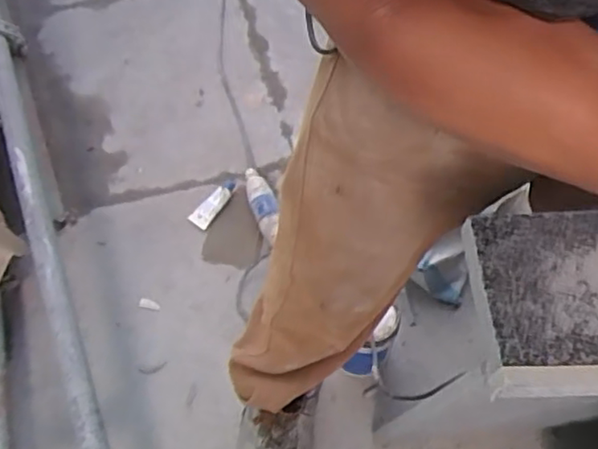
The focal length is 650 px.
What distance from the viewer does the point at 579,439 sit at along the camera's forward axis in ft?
3.401

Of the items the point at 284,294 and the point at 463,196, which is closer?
the point at 463,196

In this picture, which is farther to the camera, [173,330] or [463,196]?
[173,330]

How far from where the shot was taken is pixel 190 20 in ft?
4.759

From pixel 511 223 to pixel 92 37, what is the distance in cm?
121.8

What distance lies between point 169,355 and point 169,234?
23.4 cm

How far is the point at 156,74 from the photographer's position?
4.457 feet

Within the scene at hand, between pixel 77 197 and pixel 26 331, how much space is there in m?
0.275

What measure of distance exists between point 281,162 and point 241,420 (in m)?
0.518

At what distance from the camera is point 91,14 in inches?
55.46

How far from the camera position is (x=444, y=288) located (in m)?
1.140

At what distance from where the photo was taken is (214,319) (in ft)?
3.723

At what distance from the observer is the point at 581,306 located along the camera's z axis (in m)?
0.344

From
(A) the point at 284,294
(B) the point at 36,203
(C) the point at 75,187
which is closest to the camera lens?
(A) the point at 284,294

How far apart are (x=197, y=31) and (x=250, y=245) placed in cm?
54.9

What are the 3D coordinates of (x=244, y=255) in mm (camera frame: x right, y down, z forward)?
(-100, 57, 1186)

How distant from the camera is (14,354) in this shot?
3.462 ft

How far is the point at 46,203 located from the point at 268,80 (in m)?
0.559

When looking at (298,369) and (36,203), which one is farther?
(36,203)

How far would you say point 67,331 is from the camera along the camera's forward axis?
3.107 feet

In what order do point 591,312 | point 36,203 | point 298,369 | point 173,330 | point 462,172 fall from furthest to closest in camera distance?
point 173,330, point 36,203, point 298,369, point 462,172, point 591,312

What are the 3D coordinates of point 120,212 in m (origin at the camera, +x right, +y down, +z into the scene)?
(-0.351, -0.025, 1.256)

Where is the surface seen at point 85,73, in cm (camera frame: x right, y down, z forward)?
(-44.8, -31.6, 133.4)
